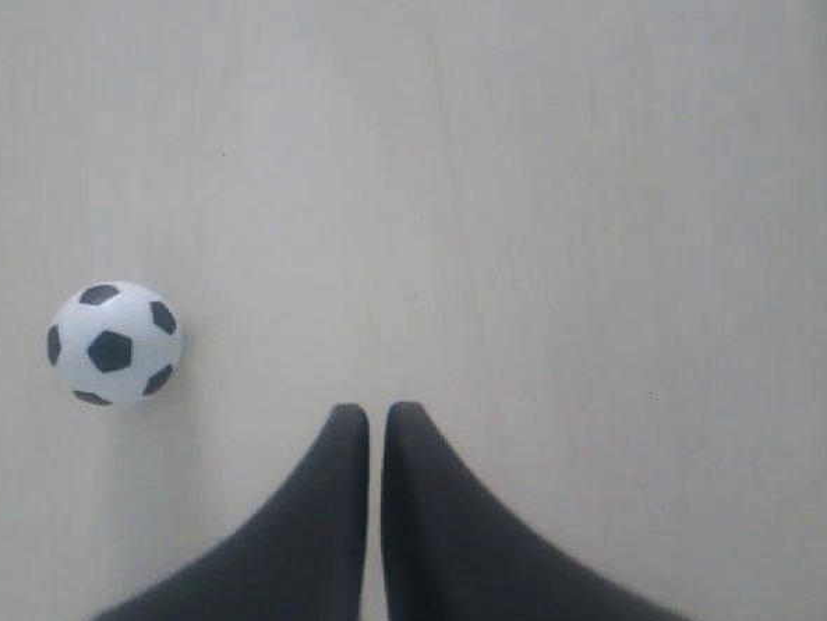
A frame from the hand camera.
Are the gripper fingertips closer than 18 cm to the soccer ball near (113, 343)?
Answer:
Yep.
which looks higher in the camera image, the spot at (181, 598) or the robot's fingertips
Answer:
The robot's fingertips.
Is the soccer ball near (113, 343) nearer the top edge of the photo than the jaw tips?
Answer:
Yep.
